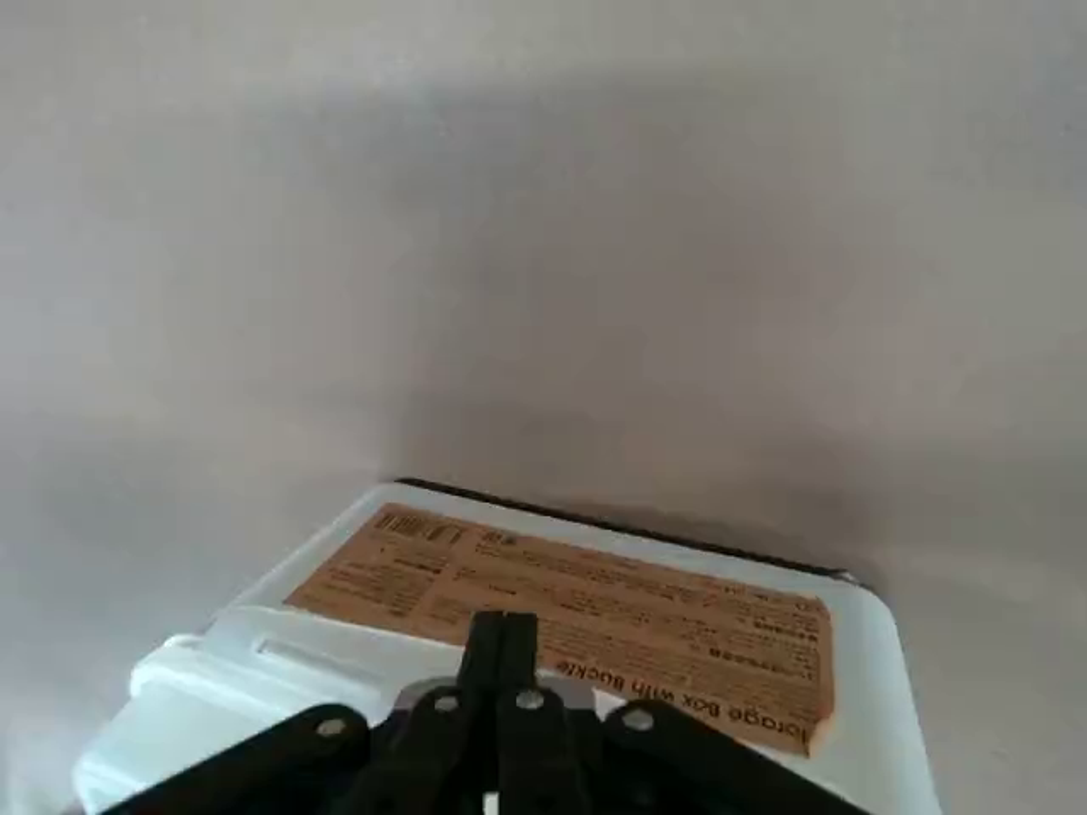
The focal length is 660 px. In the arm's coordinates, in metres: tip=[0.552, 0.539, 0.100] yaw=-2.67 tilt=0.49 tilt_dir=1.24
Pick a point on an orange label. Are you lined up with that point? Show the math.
Orange label: at (734, 652)
Going straight down, the gripper lands at: (614, 458)
Gap right in the picture ~ 0.051 m
Gap up in the picture ~ -0.024 m
Picture right, in the arm's axes = (cos(yaw), sin(yaw)) = (cos(-2.67), sin(-2.67)) = (-0.891, -0.454)
Picture up, in the arm's axes = (-sin(yaw), cos(yaw)) = (0.454, -0.891)
Move = gap right * picture right + gap up * picture up = 0.051 * (-0.891, -0.454) + (-0.024) * (0.454, -0.891) = (-0.056, -0.002) m
Target = tip + move = (0.552, 0.539) + (-0.056, -0.002) = (0.496, 0.537) m
Distance to move = sqrt((-0.056)**2 + (-0.002)**2) = 0.056 m
Lined up (within 0.02 m)? 0.056 >= 0.02, so no
